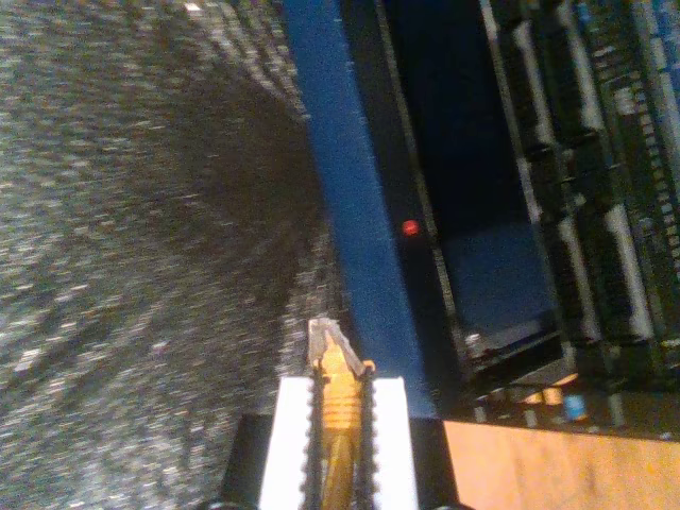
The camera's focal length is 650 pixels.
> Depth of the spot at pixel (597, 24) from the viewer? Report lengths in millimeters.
The distance from the camera to the spot at pixel (597, 24) is 324 millimeters.
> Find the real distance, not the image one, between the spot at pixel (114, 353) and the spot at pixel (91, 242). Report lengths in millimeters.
The Euclidean distance from the spot at pixel (114, 353) to the spot at pixel (91, 242) measures 56 millimeters.
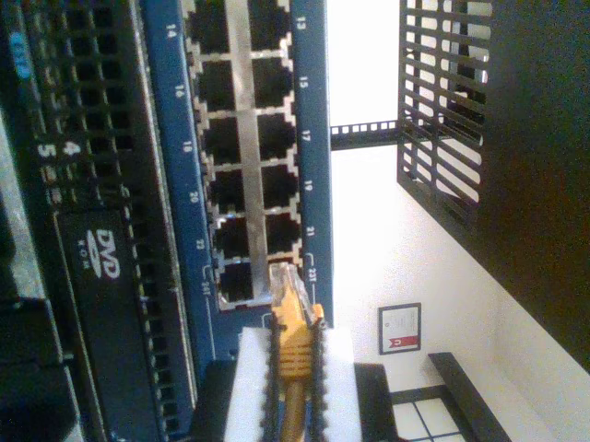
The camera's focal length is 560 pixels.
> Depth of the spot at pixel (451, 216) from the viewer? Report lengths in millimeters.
The distance from the camera to the spot at pixel (451, 216) is 467 millimeters.
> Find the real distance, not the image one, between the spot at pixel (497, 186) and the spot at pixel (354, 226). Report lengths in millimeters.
The Euclidean distance from the spot at pixel (497, 186) to the spot at pixel (354, 226) measures 3517 millimeters.
